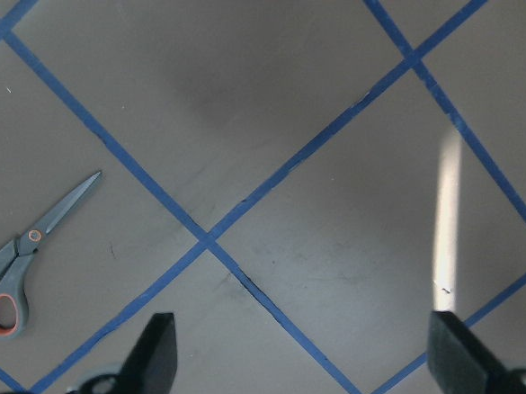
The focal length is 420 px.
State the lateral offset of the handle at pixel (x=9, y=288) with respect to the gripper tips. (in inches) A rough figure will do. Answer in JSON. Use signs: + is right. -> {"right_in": -10}
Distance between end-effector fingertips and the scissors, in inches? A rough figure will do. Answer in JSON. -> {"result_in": 13}
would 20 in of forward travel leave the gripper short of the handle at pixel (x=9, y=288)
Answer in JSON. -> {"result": false}
